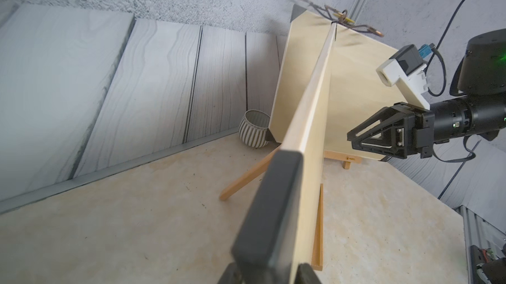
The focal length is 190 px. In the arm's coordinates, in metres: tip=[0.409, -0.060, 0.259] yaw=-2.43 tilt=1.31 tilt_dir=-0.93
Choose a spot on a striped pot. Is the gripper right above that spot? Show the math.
Striped pot: at (252, 132)
Where the gripper would land: (263, 268)
Offset right in the picture ≈ 0.021 m (measured parallel to the ground, though from here the point appears left of the landing spot)
Offset up in the picture ≈ 0.382 m
Picture right, in the arm's axes = (cos(yaw), sin(yaw)) = (cos(-2.43), sin(-2.43)) = (-0.757, -0.653)
Picture up, in the arm's axes = (-sin(yaw), cos(yaw)) = (0.653, -0.757)
Move = offset right · picture right + offset up · picture up = 0.021 · (-0.757, -0.653) + 0.382 · (0.653, -0.757) = (0.234, -0.303) m
Goal = tip + move = (0.409, -0.060) + (0.234, -0.303) = (0.643, -0.363) m
Distance to move = √(0.234² + (-0.303)²) = 0.383 m
Lined up (within 0.02 m)? 0.383 ≥ 0.02, so no
